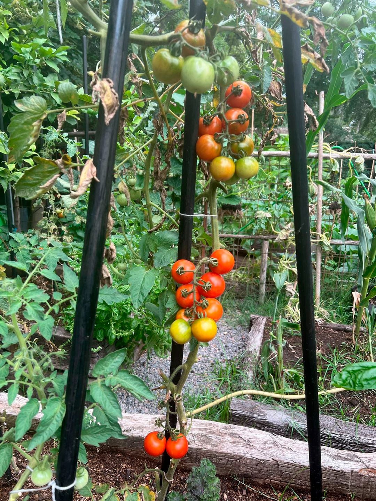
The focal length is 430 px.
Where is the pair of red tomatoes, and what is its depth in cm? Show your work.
Pixel: (163, 445)
Opposite edges: (143, 442), (187, 448)
Size in pixels = sqrt((187 - 143)**2 + (448 - 442)**2) = 44 px
True size ~ 8.9 cm
Depth = focal length * true size / size in pixels = 430 * 8.9 / 44 = 87.0 cm
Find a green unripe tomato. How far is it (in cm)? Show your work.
Pixel: (197, 75)
Opposite edges: (192, 55), (202, 93)
Size in pixels = sqrt((202 - 192)**2 + (93 - 55)**2) = 39 px
True size ~ 6.2 cm
Depth = focal length * true size / size in pixels = 430 * 6.2 / 39 = 68.4 cm
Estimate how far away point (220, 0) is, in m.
0.705
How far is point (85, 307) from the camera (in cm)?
66.8
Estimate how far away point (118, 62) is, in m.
0.645
